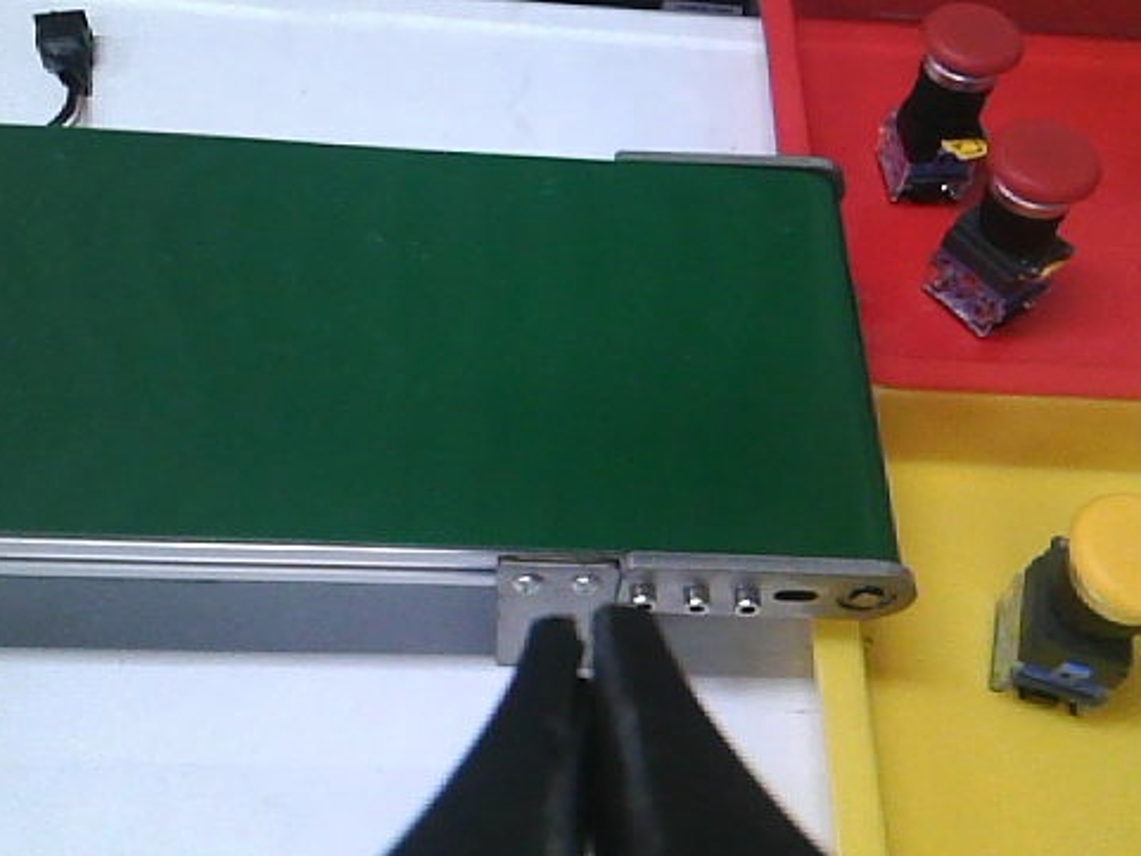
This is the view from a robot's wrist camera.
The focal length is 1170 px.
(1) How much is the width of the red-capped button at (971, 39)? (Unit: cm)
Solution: Approximately 3.5 centimeters.
